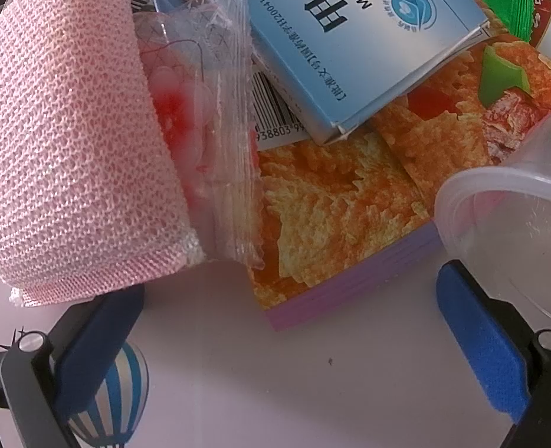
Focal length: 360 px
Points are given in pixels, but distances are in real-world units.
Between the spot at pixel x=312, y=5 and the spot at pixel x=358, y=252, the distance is 0.076 meters.
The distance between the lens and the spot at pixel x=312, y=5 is 0.093 meters.
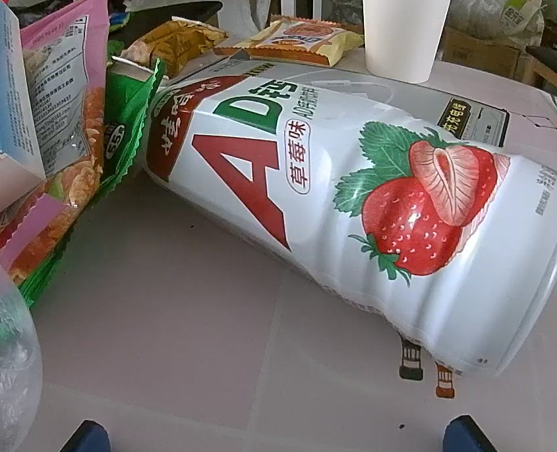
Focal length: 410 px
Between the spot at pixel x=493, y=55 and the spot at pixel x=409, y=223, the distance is 1.533 meters.
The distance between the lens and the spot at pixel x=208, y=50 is 0.326 meters.
